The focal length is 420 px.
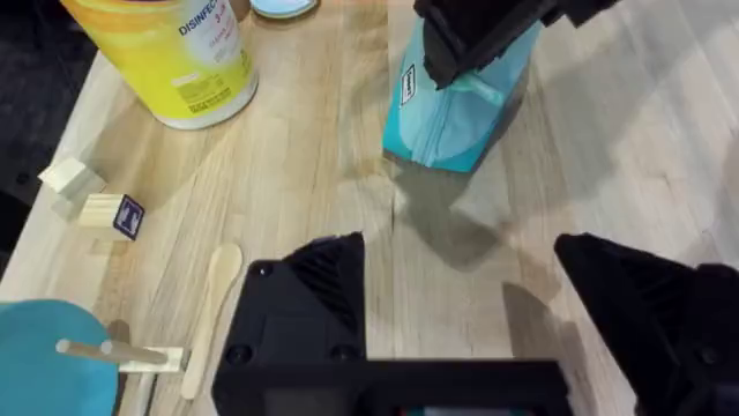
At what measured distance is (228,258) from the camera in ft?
1.06

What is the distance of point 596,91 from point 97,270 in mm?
442

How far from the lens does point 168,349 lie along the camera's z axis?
284mm

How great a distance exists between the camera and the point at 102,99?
421 millimetres

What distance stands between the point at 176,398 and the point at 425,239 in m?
0.20

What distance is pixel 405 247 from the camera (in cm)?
31.7

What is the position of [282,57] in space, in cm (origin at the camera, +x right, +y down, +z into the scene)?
(-8.5, -15.6, 42.4)

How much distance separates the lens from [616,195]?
320mm

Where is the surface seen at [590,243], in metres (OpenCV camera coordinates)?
(0.086, 0.012, 0.161)

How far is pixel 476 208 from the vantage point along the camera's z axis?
326 millimetres

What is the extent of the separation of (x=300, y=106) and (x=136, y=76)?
0.14 metres

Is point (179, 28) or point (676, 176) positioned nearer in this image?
point (179, 28)

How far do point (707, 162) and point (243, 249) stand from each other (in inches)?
14.47

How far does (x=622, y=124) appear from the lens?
35.0 cm

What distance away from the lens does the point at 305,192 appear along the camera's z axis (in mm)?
348

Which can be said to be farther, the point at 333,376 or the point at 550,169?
the point at 550,169

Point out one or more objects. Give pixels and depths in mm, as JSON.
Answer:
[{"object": "yellow canister", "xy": [173, 59], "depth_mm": 319}, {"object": "wooden spoon", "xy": [208, 306], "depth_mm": 309}, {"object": "bag", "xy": [456, 110], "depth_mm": 284}]

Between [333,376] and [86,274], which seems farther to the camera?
[86,274]
